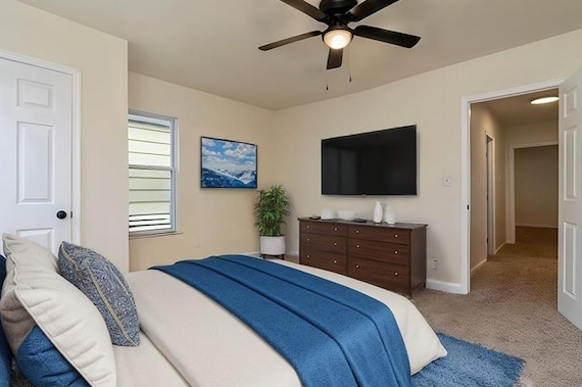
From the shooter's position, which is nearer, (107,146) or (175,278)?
(175,278)

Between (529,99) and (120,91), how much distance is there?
5307 mm

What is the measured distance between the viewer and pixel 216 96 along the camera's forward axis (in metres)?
4.48

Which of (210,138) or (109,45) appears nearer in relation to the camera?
(109,45)

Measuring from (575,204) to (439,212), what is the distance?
118 cm

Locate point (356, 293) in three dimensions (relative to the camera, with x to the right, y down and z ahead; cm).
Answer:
(33, 51, 158)

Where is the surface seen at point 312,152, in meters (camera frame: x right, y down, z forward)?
(0.34, -0.64, 4.85)

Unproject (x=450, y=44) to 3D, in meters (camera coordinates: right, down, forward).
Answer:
(1.50, -1.41, 2.97)

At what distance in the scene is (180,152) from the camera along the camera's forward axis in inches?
160

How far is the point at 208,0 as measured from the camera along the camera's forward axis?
7.47 feet

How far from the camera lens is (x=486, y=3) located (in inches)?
92.2

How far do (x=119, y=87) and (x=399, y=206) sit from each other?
11.0 ft

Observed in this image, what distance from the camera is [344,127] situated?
175 inches

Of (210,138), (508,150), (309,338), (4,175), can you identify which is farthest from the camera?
(508,150)

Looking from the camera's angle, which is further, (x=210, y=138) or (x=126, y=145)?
(x=210, y=138)

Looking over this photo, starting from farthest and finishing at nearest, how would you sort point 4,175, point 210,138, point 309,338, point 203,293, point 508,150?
1. point 508,150
2. point 210,138
3. point 4,175
4. point 203,293
5. point 309,338

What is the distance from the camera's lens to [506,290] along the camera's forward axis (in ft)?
11.2

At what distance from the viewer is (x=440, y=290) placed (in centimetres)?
351

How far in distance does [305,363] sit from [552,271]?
466 cm

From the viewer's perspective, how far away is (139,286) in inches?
66.6

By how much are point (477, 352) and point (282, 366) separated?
66.9 inches

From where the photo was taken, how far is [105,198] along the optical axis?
276 cm

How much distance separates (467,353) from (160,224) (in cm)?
351
